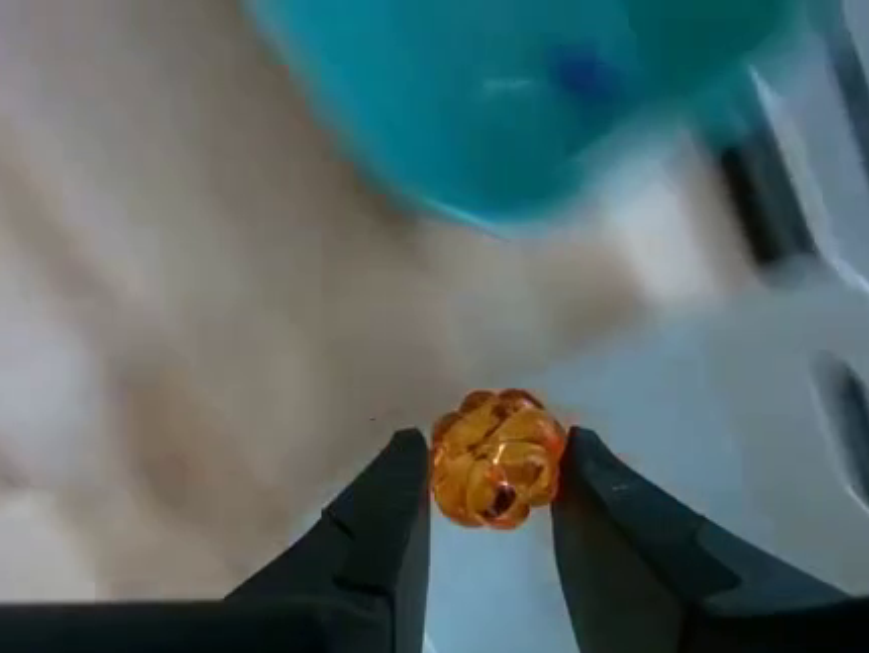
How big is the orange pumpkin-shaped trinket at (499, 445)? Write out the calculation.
Physical size: about 2.1 cm
Endpoints: (499, 391), (499, 528)
Size in pixels = 528 - 391 = 137 px
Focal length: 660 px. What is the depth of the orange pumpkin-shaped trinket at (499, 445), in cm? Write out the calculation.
Depth = focal length * physical size / size in pixels = 660 * 2.1 / 137 = 10.1 cm
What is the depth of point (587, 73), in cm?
24.0
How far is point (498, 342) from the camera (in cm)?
24.2
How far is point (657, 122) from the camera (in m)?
0.247
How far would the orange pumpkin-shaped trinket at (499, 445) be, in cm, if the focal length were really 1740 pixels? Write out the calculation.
Depth = focal length * physical size / size in pixels = 1740 * 2.1 / 137 = 26.7 cm
